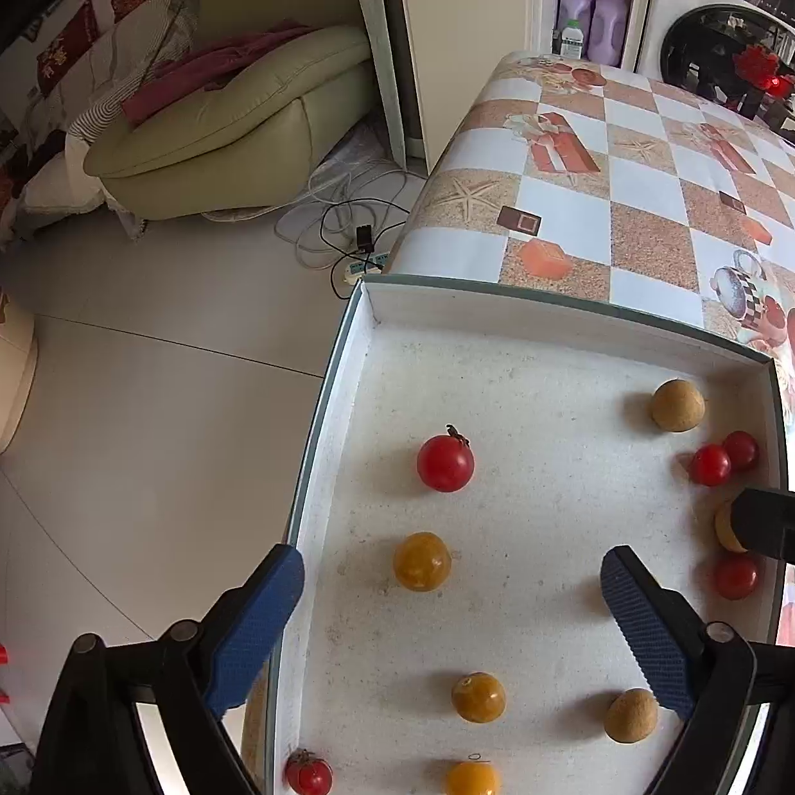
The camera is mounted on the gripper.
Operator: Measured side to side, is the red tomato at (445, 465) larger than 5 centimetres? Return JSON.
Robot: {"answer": false}
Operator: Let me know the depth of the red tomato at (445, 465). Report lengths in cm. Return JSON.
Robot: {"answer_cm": 15}
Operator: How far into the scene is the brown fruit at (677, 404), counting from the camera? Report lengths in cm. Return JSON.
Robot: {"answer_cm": 16}
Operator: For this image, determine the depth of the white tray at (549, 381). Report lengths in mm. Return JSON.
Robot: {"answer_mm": 182}
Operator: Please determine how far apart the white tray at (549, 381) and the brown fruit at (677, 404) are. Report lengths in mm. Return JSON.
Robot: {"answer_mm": 62}
